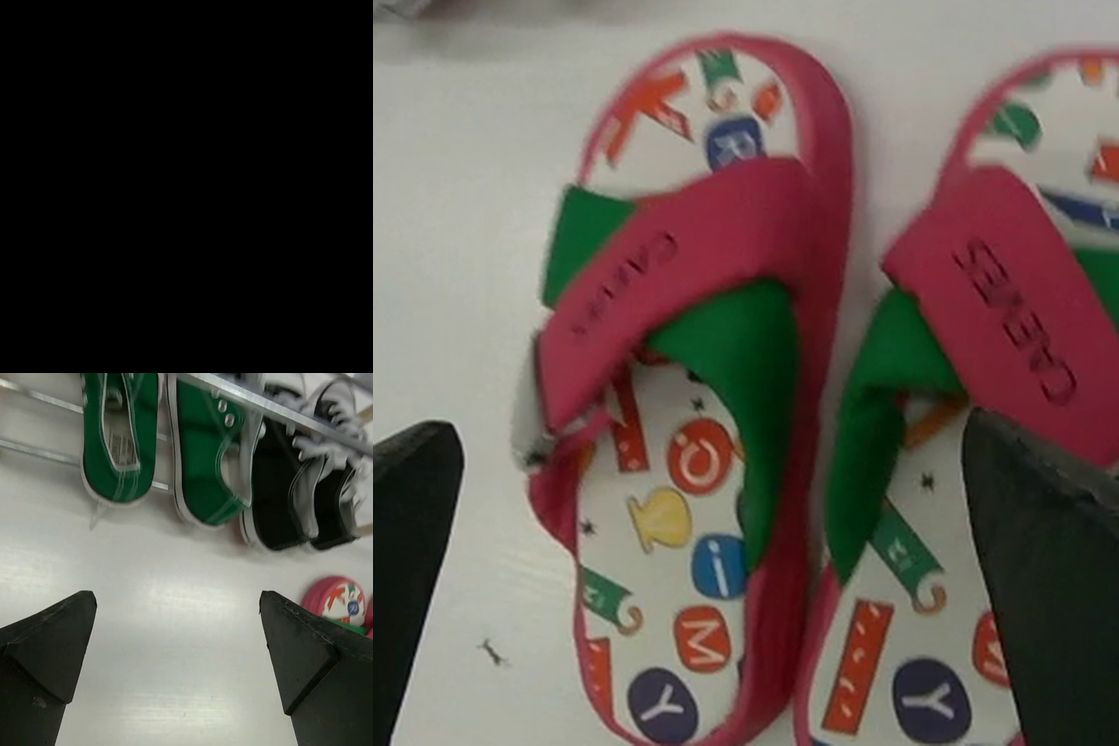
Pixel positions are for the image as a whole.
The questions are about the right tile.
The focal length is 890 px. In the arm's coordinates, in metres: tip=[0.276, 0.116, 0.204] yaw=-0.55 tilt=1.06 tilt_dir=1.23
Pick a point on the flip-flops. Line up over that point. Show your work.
Flip-flops: at (691, 251)
Going straight down, the gripper lands at: (852, 443)
Error right in the picture ≈ -0.043 m
Error up in the picture ≈ 0.056 m
Picture right, in the arm's axes = (cos(yaw), sin(yaw)) = (cos(-0.55), sin(-0.55)) = (0.853, -0.523)
Picture up, in the arm's axes = (-sin(yaw), cos(yaw)) = (0.523, 0.853)
Move = error right · picture right + error up · picture up = -0.043 · (0.853, -0.523) + 0.056 · (0.523, 0.853) = (-0.007, 0.070) m
Goal = tip + move = (0.276, 0.116) + (-0.007, 0.070) = (0.269, 0.186) m
Length of the move = √((-0.007)² + 0.070²) = 0.070 m
Lined up already (within 0.02 m)? 0.070 ≥ 0.02, so no
